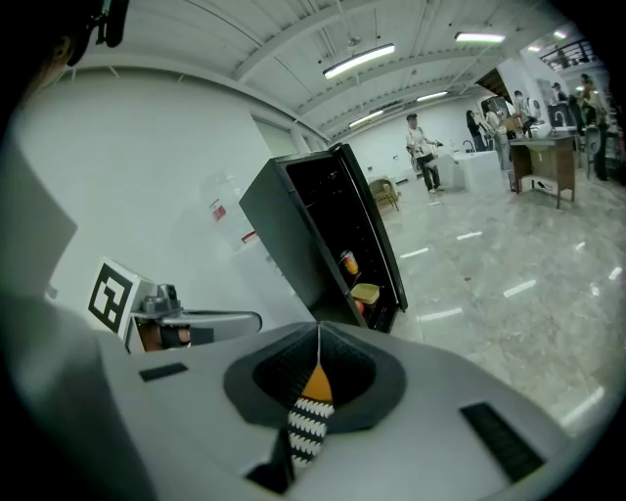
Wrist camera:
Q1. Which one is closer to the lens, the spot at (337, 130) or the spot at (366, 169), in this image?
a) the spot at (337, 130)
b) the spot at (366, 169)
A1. a

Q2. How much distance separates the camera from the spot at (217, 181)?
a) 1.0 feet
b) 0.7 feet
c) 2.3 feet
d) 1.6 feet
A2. c

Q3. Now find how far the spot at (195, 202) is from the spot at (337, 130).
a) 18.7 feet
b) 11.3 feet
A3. a

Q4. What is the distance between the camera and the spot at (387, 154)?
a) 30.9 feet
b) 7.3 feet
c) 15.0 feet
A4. c

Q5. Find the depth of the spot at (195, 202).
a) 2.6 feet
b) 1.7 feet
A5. a

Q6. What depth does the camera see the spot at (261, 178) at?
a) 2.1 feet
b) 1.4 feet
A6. b

